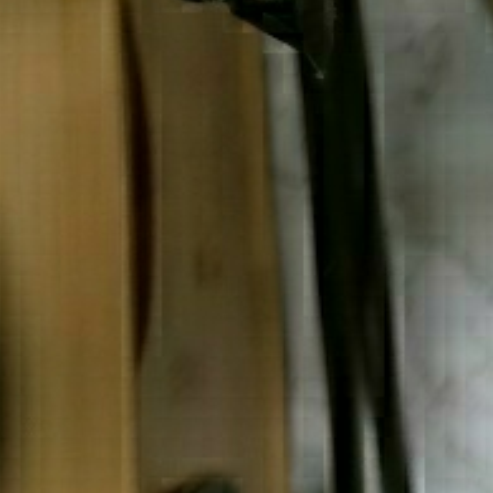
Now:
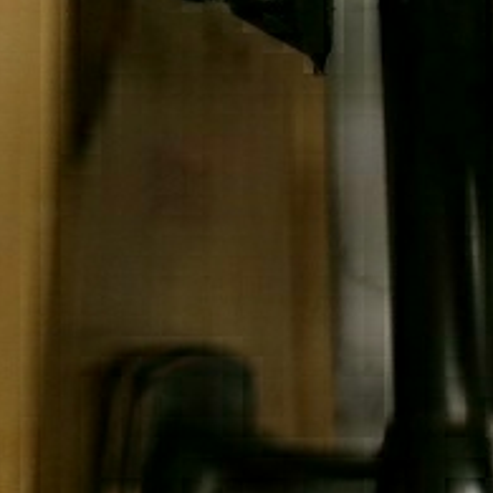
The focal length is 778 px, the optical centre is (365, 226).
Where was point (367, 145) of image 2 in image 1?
[309, 296]
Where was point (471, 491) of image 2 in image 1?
out of view
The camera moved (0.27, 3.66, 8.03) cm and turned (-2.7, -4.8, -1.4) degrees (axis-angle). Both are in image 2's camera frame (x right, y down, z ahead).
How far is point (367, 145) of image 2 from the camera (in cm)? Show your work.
In image 1: (309, 296)
Lens distortion: small
With the camera's turn undone = (309, 296) rotated by (2.7, 4.8, 1.4) degrees = (373, 258)
Shift in y = 258 - 145 = 113 px
Pixels from centre = 258 - 226 = 32 px
Depth = (focal length × move down - pixels from centre × move ahead) / shift = (778 × 3.66 - 32 × 8.03) / 113 = (2847.48 - 256.96) / 113 = 2590.52 / 113 = 22.9 cm
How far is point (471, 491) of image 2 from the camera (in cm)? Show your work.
In image 1: out of view, so can't triangulate
Depth ≈ 11.8 cm
